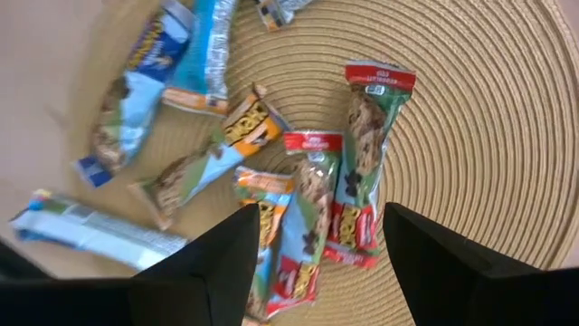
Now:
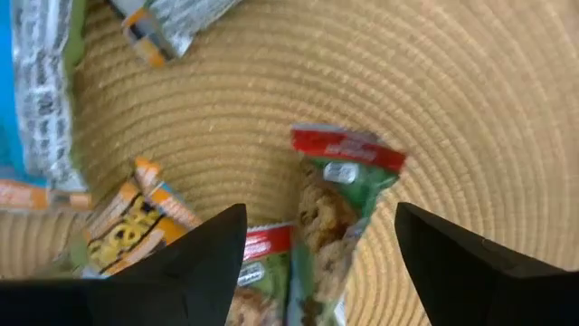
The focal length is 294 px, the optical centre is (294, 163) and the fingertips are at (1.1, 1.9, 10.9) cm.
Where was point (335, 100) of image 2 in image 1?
[375, 51]
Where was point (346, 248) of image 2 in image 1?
[379, 139]
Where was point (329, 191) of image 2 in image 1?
[368, 100]
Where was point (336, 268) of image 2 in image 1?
[371, 149]
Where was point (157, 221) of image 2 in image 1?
[265, 118]
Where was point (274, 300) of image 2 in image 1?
[330, 175]
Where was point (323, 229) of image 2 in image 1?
[363, 123]
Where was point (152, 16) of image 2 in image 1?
[275, 1]
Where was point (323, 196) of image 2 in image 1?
[363, 102]
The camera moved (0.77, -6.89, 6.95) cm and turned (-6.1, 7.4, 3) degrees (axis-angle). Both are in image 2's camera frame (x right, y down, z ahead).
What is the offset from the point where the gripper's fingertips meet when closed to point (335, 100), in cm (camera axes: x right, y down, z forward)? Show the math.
Same point in image 1: (375, 51)
Lens distortion: small
With the camera's turn undone = (375, 51) rotated by (6.1, -7.4, -3) degrees = (331, 14)
Parallax in y = 14 − 100 = -86 px
Pixels from centre = 14 − 163 = -149 px
Depth = (focal length × move down − pixels from centre × move ahead) / parallax = (294 × (-6.89) − (-149) × 6.95) / (-86) = (-2025.66 − (-1035.55)) / (-86) = -990.11 / (-86) = 11.5 cm
Right of the camera = (x − centre x) × depth / focal length = (335 − 294) × 11.5 / 294 = 1.6 cm
Down from the camera = (y − centre y) × depth / focal length = (100 − 163) × 11.5 / 294 = -2.5 cm
From the fingertips = (right, down, depth) − fingertips = (1.6, -2.5, 11.5) − (1.1, 1.9, 10.9) = (0.5, -4.4, 0.6) cm
Between the fingers? no
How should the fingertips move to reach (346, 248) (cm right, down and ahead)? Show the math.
Same point in image 1: (379, 139)
Lens distortion: small
With the camera's turn undone = (379, 139) rotated by (6.1, -7.4, -3) degrees = (338, 105)
Parallax in y = 105 − 248 = -143 px
Pixels from centre = 105 − 163 = -58 px
Depth = (focal length × move down − pixels from centre × move ahead) / parallax = (294 × (-6.89) − (-58) × 6.95) / (-143) = (-2025.66 − (-403.1)) / (-143) = -1622.56 / (-143) = 11.3 cm
Right of the camera = (x − centre x) × depth / focal length = (346 − 294) × 11.3 / 294 = 2.0 cm
Down from the camera = (y − centre y) × depth / focal length = (248 − 163) × 11.3 / 294 = 3.3 cm
From the fingertips = (right, down, depth) − fingertips = (2.0, 3.3, 11.3) − (1.1, 1.9, 10.9) = (0.9, 1.4, 0.4) cm
Between the fingers? maybe
